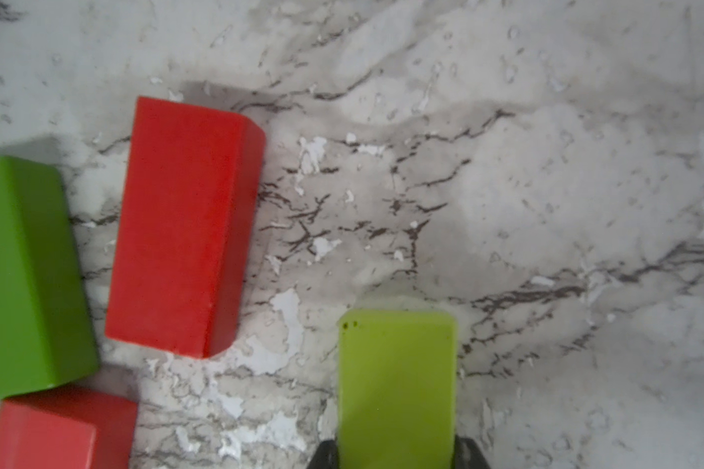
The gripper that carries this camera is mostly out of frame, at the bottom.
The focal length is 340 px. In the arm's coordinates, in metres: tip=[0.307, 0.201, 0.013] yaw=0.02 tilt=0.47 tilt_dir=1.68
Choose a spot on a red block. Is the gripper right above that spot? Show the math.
Red block: pixel (195, 148)
Where the gripper would land: (390, 462)
Offset right in the picture ~ -0.050 m
Offset up in the picture ~ 0.079 m
Picture right, in the arm's axes = (cos(yaw), sin(yaw)) = (cos(0.02), sin(0.02)) = (1.000, 0.020)
Picture up, in the arm's axes = (-sin(yaw), cos(yaw)) = (-0.020, 1.000)
Move = offset right * picture right + offset up * picture up = -0.050 * (1.000, 0.020) + 0.079 * (-0.020, 1.000) = (-0.052, 0.078) m
Goal = tip + move = (0.307, 0.201) + (-0.052, 0.078) = (0.255, 0.279) m
Length of the move = sqrt((-0.052)**2 + 0.078**2) = 0.094 m
Lined up (within 0.02 m)? 0.094 >= 0.02, so no
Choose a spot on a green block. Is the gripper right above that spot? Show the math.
Green block: pixel (397, 348)
Where the gripper would land: (390, 462)
Offset right in the picture ~ 0.002 m
Offset up in the picture ~ 0.033 m
Picture right, in the arm's axes = (cos(yaw), sin(yaw)) = (cos(0.02), sin(0.02)) = (1.000, 0.020)
Picture up, in the arm's axes = (-sin(yaw), cos(yaw)) = (-0.020, 1.000)
Move = offset right * picture right + offset up * picture up = 0.002 * (1.000, 0.020) + 0.033 * (-0.020, 1.000) = (0.001, 0.033) m
Goal = tip + move = (0.307, 0.201) + (0.001, 0.033) = (0.308, 0.234) m
Length of the move = sqrt(0.001**2 + 0.033**2) = 0.033 m
Lined up (within 0.02 m)? 0.033 >= 0.02, so no
